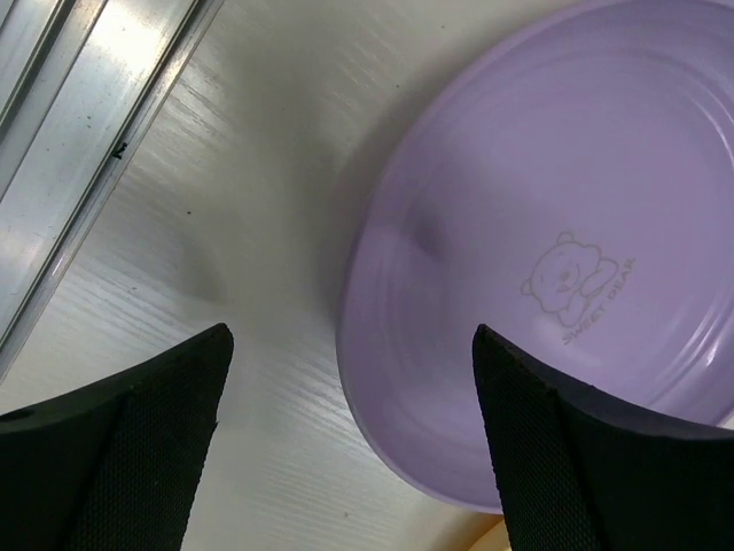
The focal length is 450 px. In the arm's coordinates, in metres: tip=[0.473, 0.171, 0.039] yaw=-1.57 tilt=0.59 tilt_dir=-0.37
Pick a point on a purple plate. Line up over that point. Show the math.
Purple plate: pixel (552, 209)
Where the gripper would land: (339, 308)
Offset right in the picture ≈ 0.083 m
Offset up in the picture ≈ 0.034 m
Picture right, in the arm's axes = (cos(yaw), sin(yaw)) = (cos(-1.57), sin(-1.57)) = (0.001, -1.000)
Picture up, in the arm's axes = (-sin(yaw), cos(yaw)) = (1.000, 0.001)
Move = offset right * picture right + offset up * picture up = 0.083 * (0.001, -1.000) + 0.034 * (1.000, 0.001) = (0.034, -0.083) m
Goal = tip + move = (0.473, 0.171) + (0.034, -0.083) = (0.507, 0.088) m
Length of the move = sqrt(0.034^2 + (-0.083)^2) = 0.090 m
Lined up before moving (within 0.02 m)? 0.090 >= 0.02, so no
